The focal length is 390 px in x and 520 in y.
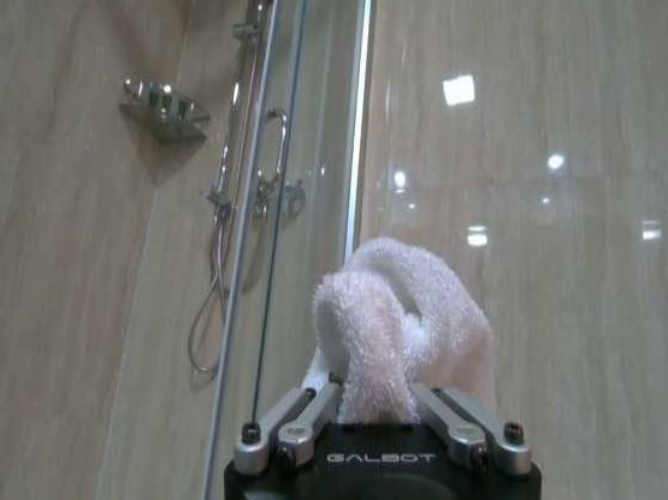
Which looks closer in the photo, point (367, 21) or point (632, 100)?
point (632, 100)

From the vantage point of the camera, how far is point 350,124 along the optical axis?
4.135ft

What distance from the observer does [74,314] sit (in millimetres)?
1304

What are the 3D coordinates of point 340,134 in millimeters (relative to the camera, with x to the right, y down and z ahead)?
(21, -268, 1202)

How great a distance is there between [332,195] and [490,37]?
0.624 m

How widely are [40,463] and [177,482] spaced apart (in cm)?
39.9

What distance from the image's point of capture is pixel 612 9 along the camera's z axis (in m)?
1.092

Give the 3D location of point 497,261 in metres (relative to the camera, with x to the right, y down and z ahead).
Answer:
(0.449, 0.023, 1.051)

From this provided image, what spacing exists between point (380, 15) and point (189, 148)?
83.5 cm

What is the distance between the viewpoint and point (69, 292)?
1292mm

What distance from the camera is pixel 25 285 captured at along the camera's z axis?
3.859 ft

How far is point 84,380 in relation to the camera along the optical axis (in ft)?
4.378

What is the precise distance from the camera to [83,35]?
4.416 ft

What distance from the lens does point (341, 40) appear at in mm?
1199

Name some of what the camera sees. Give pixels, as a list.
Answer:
- towel (394, 331)

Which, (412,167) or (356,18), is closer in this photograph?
(412,167)

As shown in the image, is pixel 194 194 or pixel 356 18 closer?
pixel 356 18

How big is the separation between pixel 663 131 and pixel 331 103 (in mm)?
872
